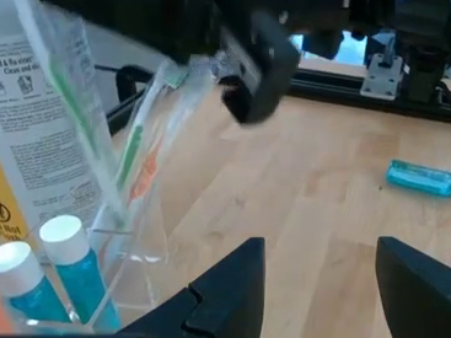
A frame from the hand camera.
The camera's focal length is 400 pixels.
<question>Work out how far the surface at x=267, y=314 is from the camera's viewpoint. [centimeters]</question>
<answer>29.1 cm</answer>
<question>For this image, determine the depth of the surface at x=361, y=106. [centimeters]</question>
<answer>56.4 cm</answer>
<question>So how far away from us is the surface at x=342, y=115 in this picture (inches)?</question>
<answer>21.6 in</answer>
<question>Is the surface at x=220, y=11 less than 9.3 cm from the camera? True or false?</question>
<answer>false</answer>
